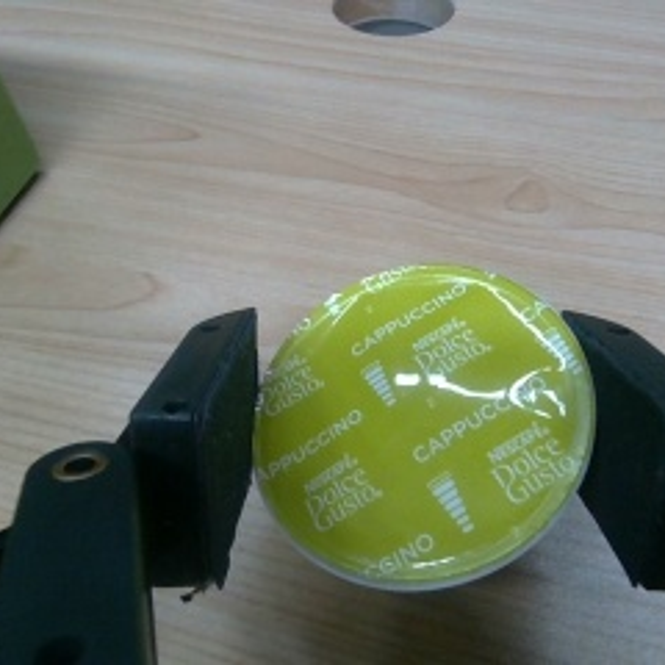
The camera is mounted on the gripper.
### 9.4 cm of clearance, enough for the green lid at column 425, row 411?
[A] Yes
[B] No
[A]

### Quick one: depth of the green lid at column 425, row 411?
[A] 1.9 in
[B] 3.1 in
[B]

